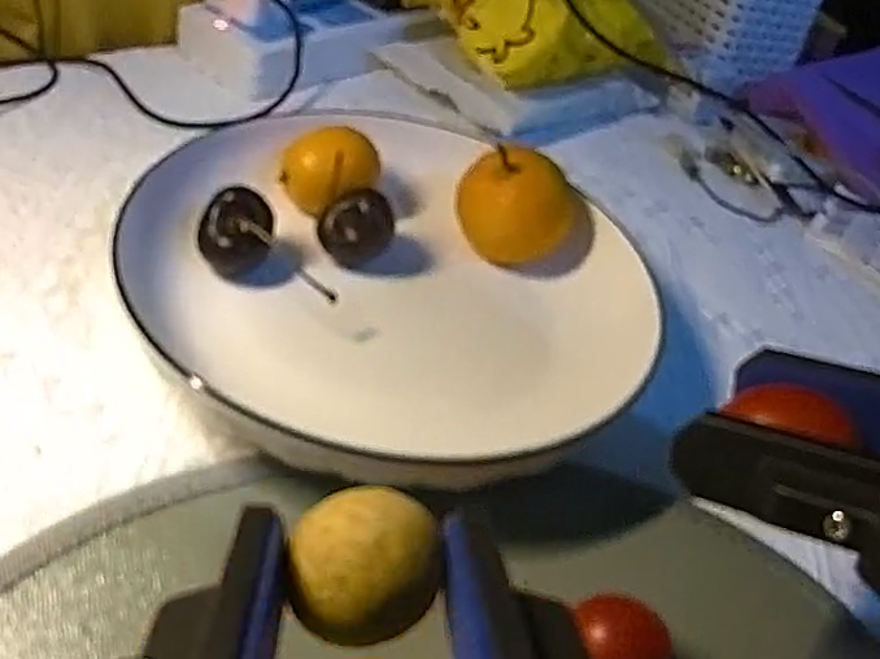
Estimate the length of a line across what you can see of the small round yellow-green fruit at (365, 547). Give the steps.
Physical span ≈ 2.4 cm
Opposite edges: (365, 485), (365, 647)
Apparent span = 647 - 485 = 162 px
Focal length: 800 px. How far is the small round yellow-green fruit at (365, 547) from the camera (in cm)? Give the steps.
Depth = focal length × physical span / apparent span = 800 × 2.4 / 162 = 11.9 cm
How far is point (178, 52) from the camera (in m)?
0.40
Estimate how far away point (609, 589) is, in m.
0.20
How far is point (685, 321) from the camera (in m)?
0.29
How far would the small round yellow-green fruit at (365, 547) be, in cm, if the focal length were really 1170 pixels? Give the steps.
Depth = focal length × physical span / apparent span = 1170 × 2.4 / 162 = 17.3 cm
